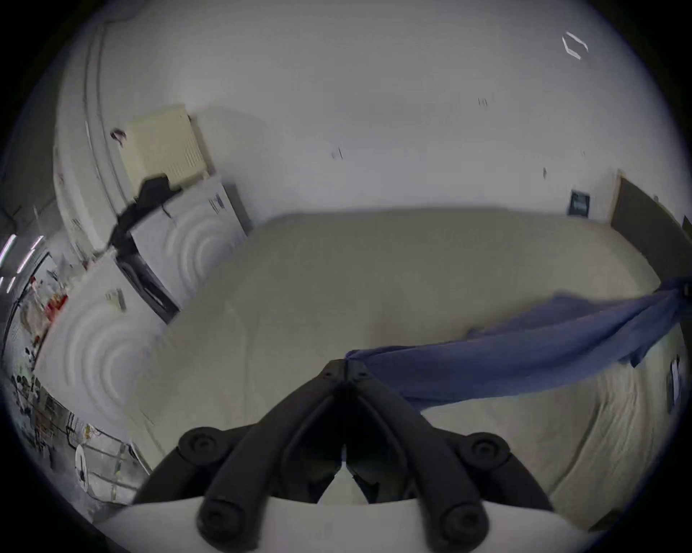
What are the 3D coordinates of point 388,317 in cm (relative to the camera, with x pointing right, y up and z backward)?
(8.1, -7.8, -38.8)

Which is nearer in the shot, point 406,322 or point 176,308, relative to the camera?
point 406,322

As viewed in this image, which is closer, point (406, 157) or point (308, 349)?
point (308, 349)

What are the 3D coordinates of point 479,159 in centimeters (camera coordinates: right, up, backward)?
(55.0, 49.0, -64.2)

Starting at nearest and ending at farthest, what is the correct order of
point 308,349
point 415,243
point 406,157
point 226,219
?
point 308,349
point 415,243
point 406,157
point 226,219

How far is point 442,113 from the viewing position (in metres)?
0.56

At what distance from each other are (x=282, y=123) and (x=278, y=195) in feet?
1.22

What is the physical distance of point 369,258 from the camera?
54.7cm

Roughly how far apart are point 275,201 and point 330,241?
0.56 metres

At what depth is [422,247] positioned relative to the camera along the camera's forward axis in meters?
0.54

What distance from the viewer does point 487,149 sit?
60.0 cm

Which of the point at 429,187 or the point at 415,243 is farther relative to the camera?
the point at 429,187

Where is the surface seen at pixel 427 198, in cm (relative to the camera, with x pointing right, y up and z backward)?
(36.2, 35.3, -82.3)

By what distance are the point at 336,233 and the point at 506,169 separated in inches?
31.24

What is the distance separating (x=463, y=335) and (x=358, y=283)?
0.839 feet

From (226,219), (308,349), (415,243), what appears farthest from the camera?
(226,219)

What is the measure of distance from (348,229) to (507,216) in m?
0.63

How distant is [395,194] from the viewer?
2.789ft

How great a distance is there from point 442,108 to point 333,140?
467 millimetres

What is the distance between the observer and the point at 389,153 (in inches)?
28.93

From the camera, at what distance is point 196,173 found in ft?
2.60

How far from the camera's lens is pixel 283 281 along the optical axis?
53.8 cm

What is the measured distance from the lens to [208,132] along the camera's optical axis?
75.7 centimetres
